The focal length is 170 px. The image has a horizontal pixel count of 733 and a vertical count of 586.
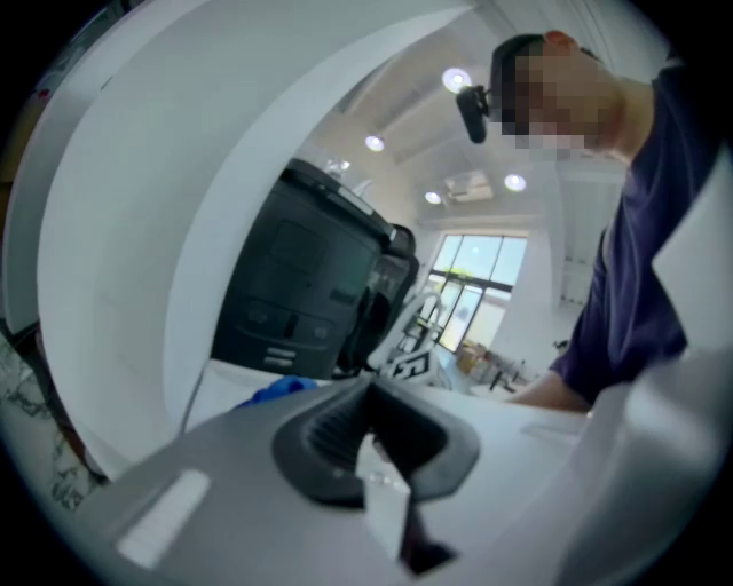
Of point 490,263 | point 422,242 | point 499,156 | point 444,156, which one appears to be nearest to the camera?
point 499,156

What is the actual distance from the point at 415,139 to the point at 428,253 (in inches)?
155.61

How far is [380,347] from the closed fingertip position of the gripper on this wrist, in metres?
0.181

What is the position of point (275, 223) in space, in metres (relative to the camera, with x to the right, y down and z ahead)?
(-0.273, -0.206, 0.447)

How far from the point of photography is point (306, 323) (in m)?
0.576

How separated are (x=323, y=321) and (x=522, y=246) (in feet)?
19.275

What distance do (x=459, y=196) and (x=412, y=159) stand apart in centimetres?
193.9

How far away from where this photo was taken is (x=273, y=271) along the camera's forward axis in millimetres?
476

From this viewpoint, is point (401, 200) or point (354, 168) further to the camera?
point (401, 200)

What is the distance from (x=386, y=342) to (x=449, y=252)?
6.556 metres

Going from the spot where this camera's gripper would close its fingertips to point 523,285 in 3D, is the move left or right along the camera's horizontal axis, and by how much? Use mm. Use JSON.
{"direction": "right", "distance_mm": 3990}

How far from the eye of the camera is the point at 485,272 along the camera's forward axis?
4.676m

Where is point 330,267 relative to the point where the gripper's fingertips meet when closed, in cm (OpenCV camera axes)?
(-13.9, -14.4, 46.3)

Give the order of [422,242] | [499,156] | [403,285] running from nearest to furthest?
[403,285] < [499,156] < [422,242]

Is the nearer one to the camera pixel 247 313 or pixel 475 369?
pixel 247 313

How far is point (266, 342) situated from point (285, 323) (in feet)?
0.307

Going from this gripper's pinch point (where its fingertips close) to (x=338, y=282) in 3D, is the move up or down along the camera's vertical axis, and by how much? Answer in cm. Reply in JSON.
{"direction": "up", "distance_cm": 9.6}

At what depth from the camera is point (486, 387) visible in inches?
42.12

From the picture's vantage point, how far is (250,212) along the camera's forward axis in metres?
0.261

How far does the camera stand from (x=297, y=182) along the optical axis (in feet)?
1.424

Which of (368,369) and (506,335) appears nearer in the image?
(368,369)

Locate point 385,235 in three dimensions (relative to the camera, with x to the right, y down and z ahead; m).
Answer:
(0.063, -0.223, 0.629)

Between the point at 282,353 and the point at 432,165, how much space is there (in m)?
6.131

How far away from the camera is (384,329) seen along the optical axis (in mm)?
887

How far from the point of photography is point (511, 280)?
3981mm

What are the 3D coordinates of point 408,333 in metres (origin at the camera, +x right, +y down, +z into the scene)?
(0.654, 0.661, 2.767)

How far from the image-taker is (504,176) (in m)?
3.348
